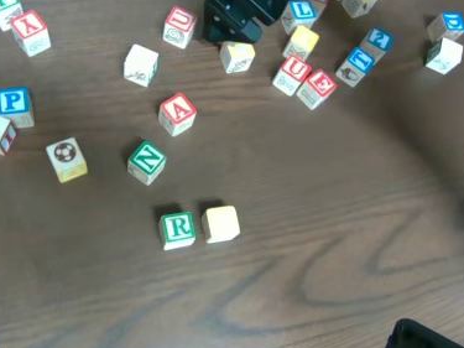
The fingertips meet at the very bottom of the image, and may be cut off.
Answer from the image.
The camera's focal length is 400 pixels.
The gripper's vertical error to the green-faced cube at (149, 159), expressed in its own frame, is 7.1 centimeters down.
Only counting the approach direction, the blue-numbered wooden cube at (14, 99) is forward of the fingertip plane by 34.1 centimeters.
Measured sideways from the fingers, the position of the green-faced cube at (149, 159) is 4.0 centimeters to the left.
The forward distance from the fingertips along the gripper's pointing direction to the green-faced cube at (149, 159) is 31.9 centimeters.
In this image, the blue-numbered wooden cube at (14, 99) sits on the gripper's left.
